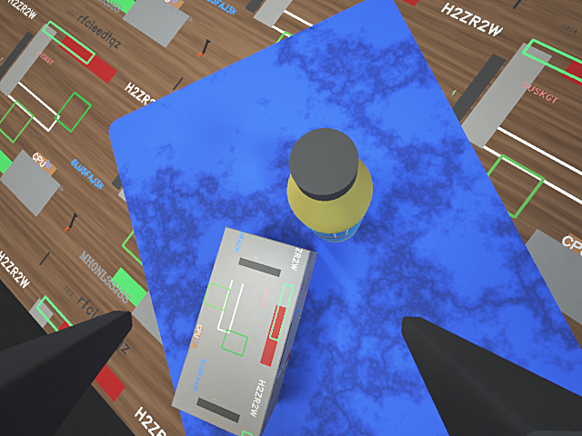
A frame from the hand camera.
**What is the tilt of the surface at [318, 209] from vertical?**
21 degrees

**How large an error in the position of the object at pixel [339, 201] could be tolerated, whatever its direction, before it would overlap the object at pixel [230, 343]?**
13 mm

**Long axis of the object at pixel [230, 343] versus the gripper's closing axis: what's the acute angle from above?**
75 degrees

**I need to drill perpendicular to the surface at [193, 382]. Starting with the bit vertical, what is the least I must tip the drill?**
0 degrees

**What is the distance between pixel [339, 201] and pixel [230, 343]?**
147 mm

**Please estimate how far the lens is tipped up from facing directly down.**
13 degrees

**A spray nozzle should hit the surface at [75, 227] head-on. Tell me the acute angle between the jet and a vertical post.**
0 degrees

